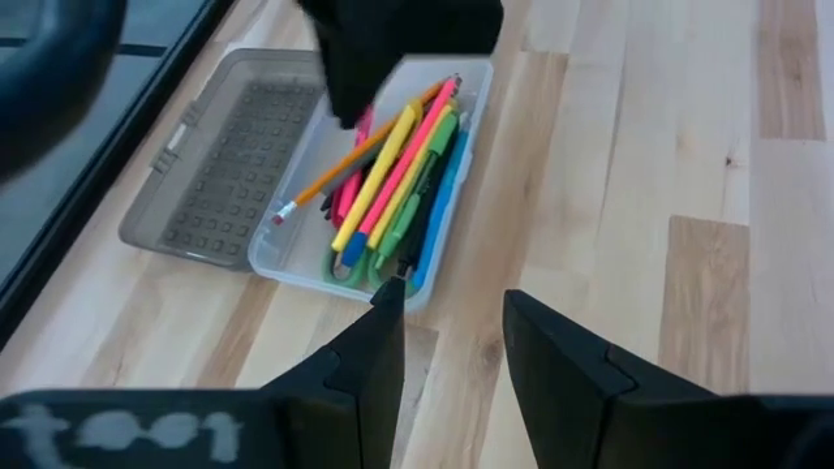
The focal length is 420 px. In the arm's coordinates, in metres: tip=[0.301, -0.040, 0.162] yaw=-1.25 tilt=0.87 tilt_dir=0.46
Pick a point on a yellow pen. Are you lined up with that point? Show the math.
Yellow pen: pixel (381, 167)
Spot straight below the gripper: (484, 405)
Error right in the picture ≈ -0.062 m
Error up in the picture ≈ 0.164 m
Picture right, in the arm's axes = (cos(yaw), sin(yaw)) = (cos(-1.25), sin(-1.25)) = (0.315, -0.949)
Picture up, in the arm's axes = (-sin(yaw), cos(yaw)) = (0.949, 0.315)
Move = error right × picture right + error up × picture up = -0.062 × (0.315, -0.949) + 0.164 × (0.949, 0.315) = (0.136, 0.110) m
Goal = tip + move = (0.301, -0.040) + (0.136, 0.110) = (0.437, 0.070) m
Distance to move = √(0.136² + 0.110²) = 0.175 m
Lined up (within 0.02 m)? 0.175 ≥ 0.02, so no
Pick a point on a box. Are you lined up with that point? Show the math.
Box: pixel (439, 246)
Spot straight below the gripper: (484, 405)
Error right in the picture ≈ -0.022 m
Error up in the picture ≈ 0.097 m
Picture right, in the arm's axes = (cos(yaw), sin(yaw)) = (cos(-1.25), sin(-1.25)) = (0.315, -0.949)
Picture up, in the arm's axes = (-sin(yaw), cos(yaw)) = (0.949, 0.315)
Move = error right × picture right + error up × picture up = -0.022 × (0.315, -0.949) + 0.097 × (0.949, 0.315) = (0.085, 0.051) m
Goal = tip + move = (0.301, -0.040) + (0.085, 0.051) = (0.386, 0.011) m
Distance to move = √(0.085² + 0.051²) = 0.099 m
Lined up (within 0.02 m)? 0.099 ≥ 0.02, so no
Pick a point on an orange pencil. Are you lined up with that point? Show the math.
Orange pencil: pixel (317, 185)
Spot straight below the gripper: (484, 405)
Error right in the picture ≈ -0.114 m
Error up in the picture ≈ 0.158 m
Picture right, in the arm's axes = (cos(yaw), sin(yaw)) = (cos(-1.25), sin(-1.25)) = (0.315, -0.949)
Picture up, in the arm's axes = (-sin(yaw), cos(yaw)) = (0.949, 0.315)
Move = error right × picture right + error up × picture up = -0.114 × (0.315, -0.949) + 0.158 × (0.949, 0.315) = (0.114, 0.158) m
Goal = tip + move = (0.301, -0.040) + (0.114, 0.158) = (0.415, 0.118) m
Distance to move = √(0.114² + 0.158²) = 0.195 m
Lined up (within 0.02 m)? 0.195 ≥ 0.02, so no
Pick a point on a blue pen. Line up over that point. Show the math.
Blue pen: pixel (435, 222)
Spot straight below the gripper: (484, 405)
Error right in the picture ≈ -0.023 m
Error up in the picture ≈ 0.117 m
Picture right, in the arm's axes = (cos(yaw), sin(yaw)) = (cos(-1.25), sin(-1.25)) = (0.315, -0.949)
Picture up, in the arm's axes = (-sin(yaw), cos(yaw)) = (0.949, 0.315)
Move = error right × picture right + error up × picture up = -0.023 × (0.315, -0.949) + 0.117 × (0.949, 0.315) = (0.104, 0.059) m
Goal = tip + move = (0.301, -0.040) + (0.104, 0.059) = (0.405, 0.019) m
Distance to move = √(0.104² + 0.059²) = 0.120 m
Lined up before moving (within 0.02 m)? 0.120 ≥ 0.02, so no
